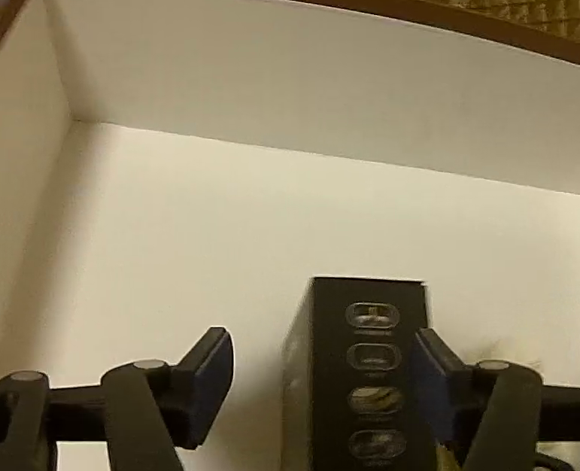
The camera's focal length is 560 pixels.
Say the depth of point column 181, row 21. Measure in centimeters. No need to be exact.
Approximately 24 centimeters.

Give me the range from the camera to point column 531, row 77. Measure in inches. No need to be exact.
I'd say 10 inches.

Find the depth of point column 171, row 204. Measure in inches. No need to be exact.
The depth is 11 inches.

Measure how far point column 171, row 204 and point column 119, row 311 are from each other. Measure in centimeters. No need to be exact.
The distance is about 6 centimeters.

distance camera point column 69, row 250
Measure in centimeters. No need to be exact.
That's 27 centimeters.

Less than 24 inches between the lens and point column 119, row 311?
Yes

